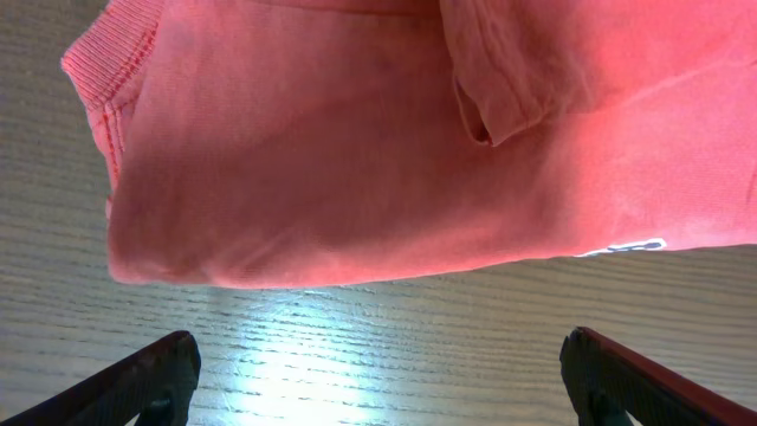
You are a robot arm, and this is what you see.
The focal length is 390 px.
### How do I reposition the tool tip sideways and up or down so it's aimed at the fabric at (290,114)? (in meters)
0.030 m to the left; 0.045 m up

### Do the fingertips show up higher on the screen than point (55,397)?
yes

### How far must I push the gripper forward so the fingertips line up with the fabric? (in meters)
0.060 m

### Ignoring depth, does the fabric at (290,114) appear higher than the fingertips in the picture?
yes

